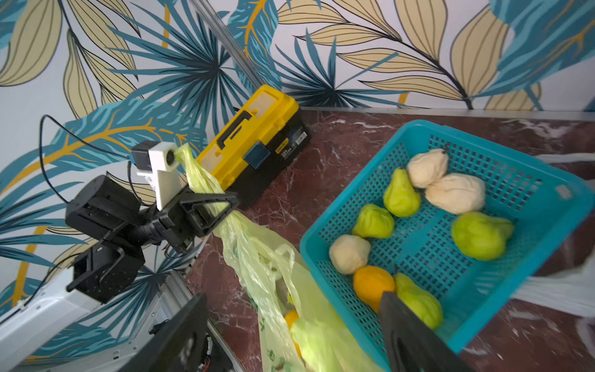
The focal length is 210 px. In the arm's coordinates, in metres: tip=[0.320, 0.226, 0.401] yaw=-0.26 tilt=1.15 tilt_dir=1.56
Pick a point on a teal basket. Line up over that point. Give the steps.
Teal basket: pixel (534, 194)
Where the gripper would land: (397, 334)
Offset right in the image: about 0.243 m
Offset up in the image: about 0.162 m
Image right, in the arm's axes = (cos(yaw), sin(yaw)) = (cos(-0.26), sin(-0.26)) = (0.966, -0.257)
Image up, in the arm's axes = (-sin(yaw), cos(yaw)) = (0.257, 0.966)
Move = offset right * image right + offset up * image up = 0.243 * (0.966, -0.257) + 0.162 * (0.257, 0.966) = (0.276, 0.094) m
Target = tip + move = (0.320, 0.226) + (0.276, 0.094) = (0.596, 0.320) m
Length of the move = sqrt(0.276^2 + 0.094^2) = 0.292 m
Lined up already (within 0.02 m)? 0.292 >= 0.02, so no
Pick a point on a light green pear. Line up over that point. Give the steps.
Light green pear: pixel (401, 198)
Where the gripper would land: (397, 334)
Offset right in the image: about 0.069 m
Offset up in the image: about 0.206 m
Image right, in the arm's axes = (cos(yaw), sin(yaw)) = (cos(-0.26), sin(-0.26)) = (0.966, -0.257)
Image up, in the arm's axes = (-sin(yaw), cos(yaw)) = (0.257, 0.966)
Move = offset right * image right + offset up * image up = 0.069 * (0.966, -0.257) + 0.206 * (0.257, 0.966) = (0.120, 0.181) m
Target = tip + move = (0.320, 0.226) + (0.120, 0.181) = (0.440, 0.407) m
Length of the move = sqrt(0.120^2 + 0.181^2) = 0.217 m
Lined up already (within 0.02 m)? 0.217 >= 0.02, so no
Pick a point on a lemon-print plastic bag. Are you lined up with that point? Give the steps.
Lemon-print plastic bag: pixel (246, 253)
Where the gripper would land: (397, 334)
Offset right in the image: about -0.158 m
Offset up in the image: about 0.086 m
Image right, in the arm's axes = (cos(yaw), sin(yaw)) = (cos(-0.26), sin(-0.26)) = (0.966, -0.257)
Image up, in the arm's axes = (-sin(yaw), cos(yaw)) = (0.257, 0.966)
Move = offset right * image right + offset up * image up = -0.158 * (0.966, -0.257) + 0.086 * (0.257, 0.966) = (-0.131, 0.124) m
Target = tip + move = (0.320, 0.226) + (-0.131, 0.124) = (0.189, 0.350) m
Length of the move = sqrt((-0.131)^2 + 0.124^2) = 0.180 m
Lined up (within 0.02 m)? 0.180 >= 0.02, so no
